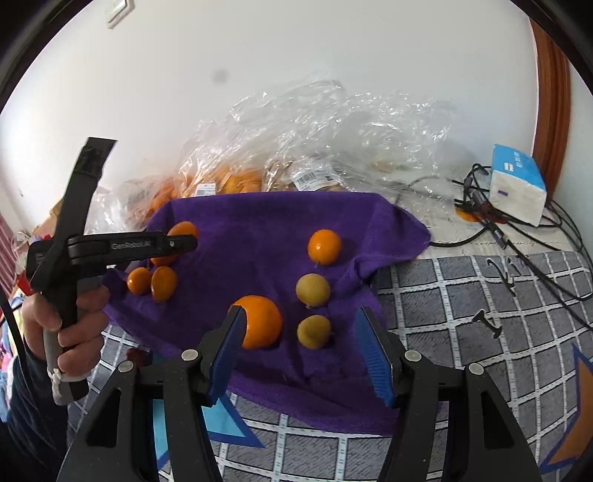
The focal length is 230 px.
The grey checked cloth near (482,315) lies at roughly 137 mm from the camera.
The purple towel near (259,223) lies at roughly 278 mm from the camera.
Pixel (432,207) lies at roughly 242 mm from the camera.
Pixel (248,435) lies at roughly 124 mm from the camera.
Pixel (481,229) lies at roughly 202 mm from the camera.
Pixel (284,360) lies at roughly 155 mm from the camera.
